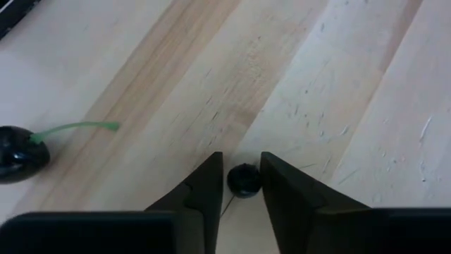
Query: Tracing a straight line with your finger from the small round dark berry located at column 244, row 179 toward the thin green stem located at column 41, row 135, do you move right or left?
Result: left
Query: If a sheet were pulled sideways across the picture so it covered the small round dark berry located at column 244, row 179 before the thin green stem located at column 41, row 135, which side would it come from, right or left?
Result: right
Query: If the photo is revealed on screen with a downward wipe, which of the small round dark berry located at column 244, row 179 or the thin green stem located at column 41, row 135 shows up first?
Result: the thin green stem
Query: Reading the photo row by row from the top, which of the small round dark berry located at column 244, row 179 or the thin green stem located at column 41, row 135 would you reach first?
Result: the thin green stem
